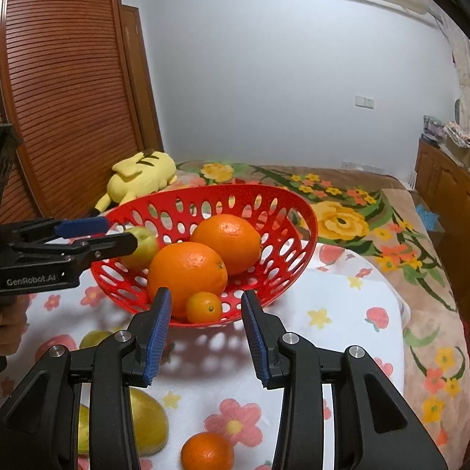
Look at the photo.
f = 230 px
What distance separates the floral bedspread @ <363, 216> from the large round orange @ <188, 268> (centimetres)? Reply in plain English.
The floral bedspread @ <363, 216> and the large round orange @ <188, 268> are 92.2 cm apart.
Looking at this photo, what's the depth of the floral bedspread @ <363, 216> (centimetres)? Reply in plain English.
The floral bedspread @ <363, 216> appears at a camera distance of 80.3 cm.
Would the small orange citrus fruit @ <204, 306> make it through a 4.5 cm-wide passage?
yep
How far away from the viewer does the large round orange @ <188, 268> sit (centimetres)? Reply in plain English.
Along the camera's viewing axis, the large round orange @ <188, 268> is 21.1 cm out.
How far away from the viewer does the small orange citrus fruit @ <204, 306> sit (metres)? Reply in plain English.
From the viewpoint of this photo, the small orange citrus fruit @ <204, 306> is 0.179 m away.
